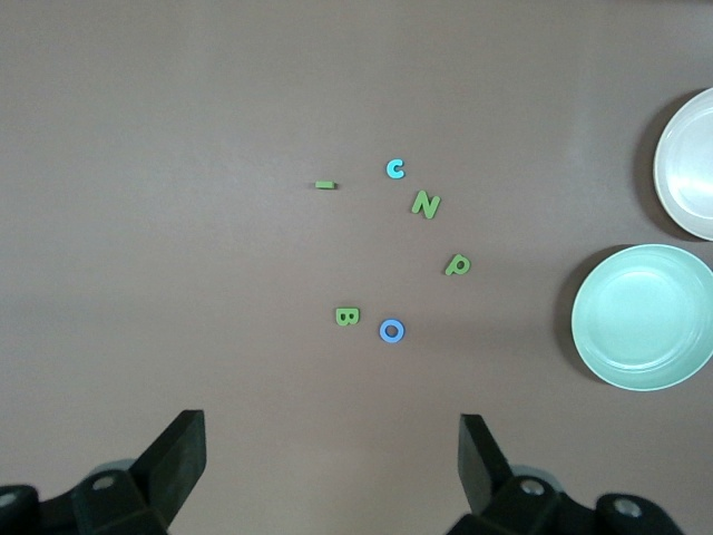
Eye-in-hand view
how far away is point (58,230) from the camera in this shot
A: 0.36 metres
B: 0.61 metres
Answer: B
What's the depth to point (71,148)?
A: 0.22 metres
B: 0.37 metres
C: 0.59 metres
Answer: C
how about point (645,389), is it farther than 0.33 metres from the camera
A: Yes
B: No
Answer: A
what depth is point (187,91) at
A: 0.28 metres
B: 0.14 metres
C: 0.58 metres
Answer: C
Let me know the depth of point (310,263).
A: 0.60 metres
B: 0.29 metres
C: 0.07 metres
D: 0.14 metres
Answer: A
